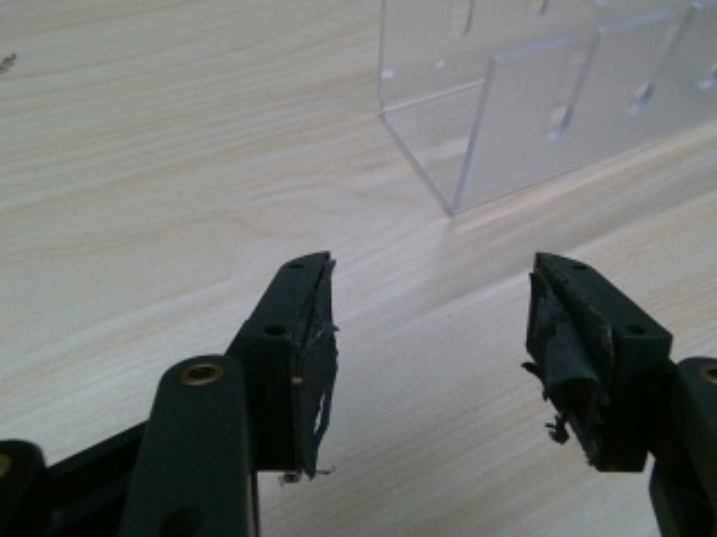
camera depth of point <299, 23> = 25.6 centimetres
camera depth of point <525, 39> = 21.4 centimetres
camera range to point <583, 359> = 8.0 centimetres
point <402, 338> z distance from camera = 16.0 centimetres
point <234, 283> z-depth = 17.2 centimetres
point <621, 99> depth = 16.8 centimetres
